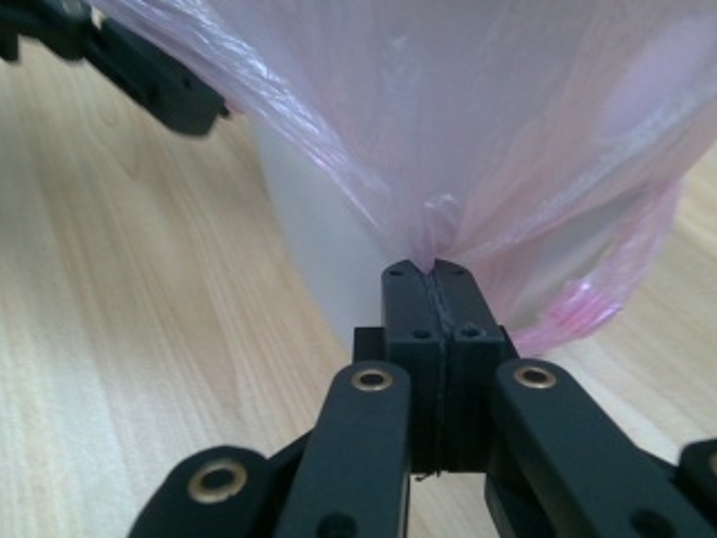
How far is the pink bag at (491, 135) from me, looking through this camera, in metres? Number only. 0.114
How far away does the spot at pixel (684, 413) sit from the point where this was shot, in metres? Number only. 0.172
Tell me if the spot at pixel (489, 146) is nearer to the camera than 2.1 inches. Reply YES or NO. NO
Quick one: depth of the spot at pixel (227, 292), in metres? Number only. 0.208
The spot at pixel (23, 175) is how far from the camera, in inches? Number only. 10.0
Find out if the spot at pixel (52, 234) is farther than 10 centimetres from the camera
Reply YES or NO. YES
